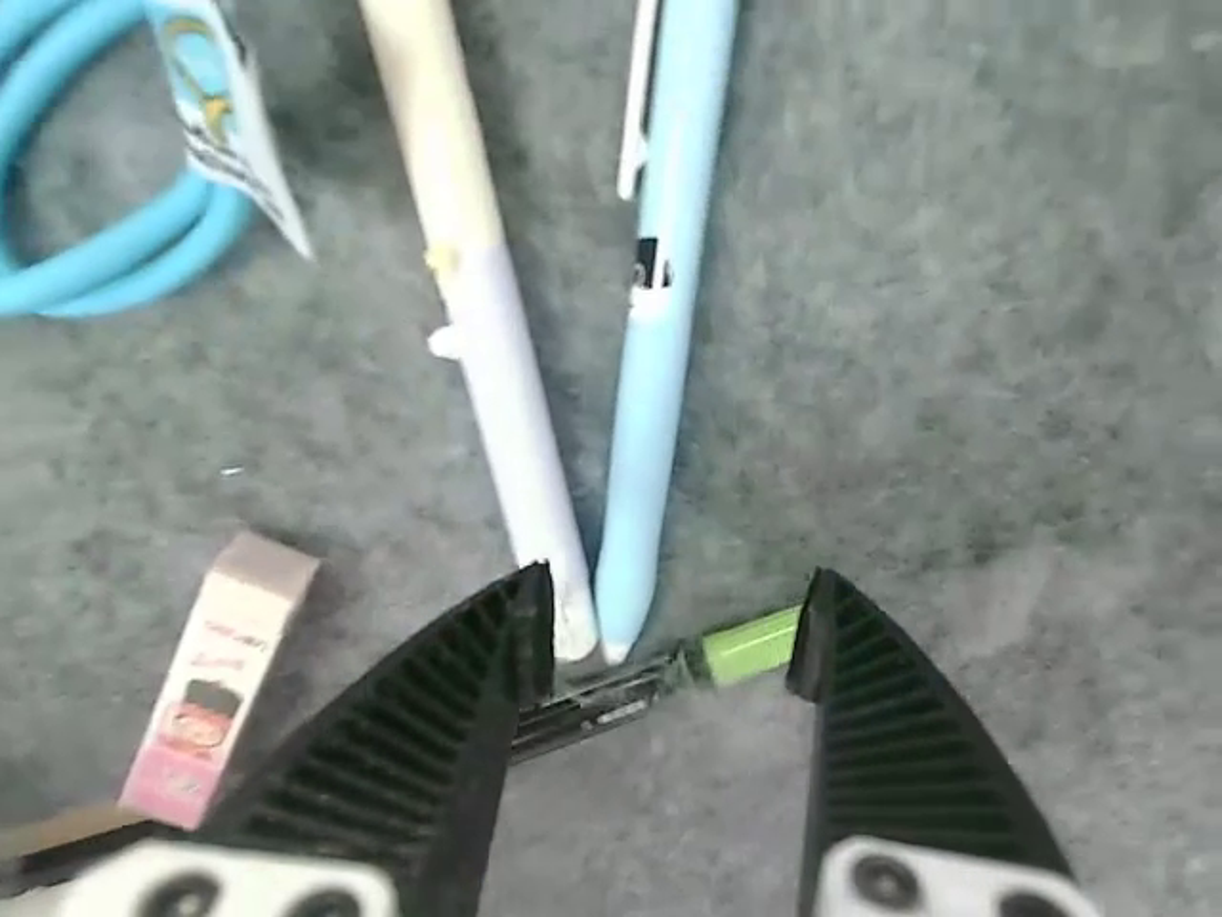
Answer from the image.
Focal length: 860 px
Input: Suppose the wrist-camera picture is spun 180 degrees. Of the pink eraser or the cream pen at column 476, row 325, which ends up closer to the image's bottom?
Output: the cream pen
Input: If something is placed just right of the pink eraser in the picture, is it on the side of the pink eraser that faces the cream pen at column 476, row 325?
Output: yes
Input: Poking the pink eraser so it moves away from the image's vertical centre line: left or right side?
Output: right
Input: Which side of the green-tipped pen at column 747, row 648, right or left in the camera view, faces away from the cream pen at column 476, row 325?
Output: right
